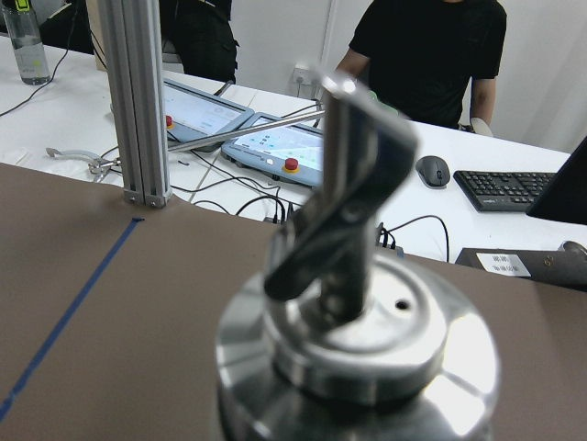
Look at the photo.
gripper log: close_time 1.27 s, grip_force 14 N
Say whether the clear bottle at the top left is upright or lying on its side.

The clear bottle is standing upright.

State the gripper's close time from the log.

The gripper's close time was 1.27 s.

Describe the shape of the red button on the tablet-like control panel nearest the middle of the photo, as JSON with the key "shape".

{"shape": "round"}

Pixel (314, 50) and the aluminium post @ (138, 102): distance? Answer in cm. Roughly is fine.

199 centimeters

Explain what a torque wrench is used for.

A torque wrench is used to tighten a bolt or nut to a set torque.

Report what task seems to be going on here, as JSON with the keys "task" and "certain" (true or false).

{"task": "setting up or testing a robot at a workstation", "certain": false}

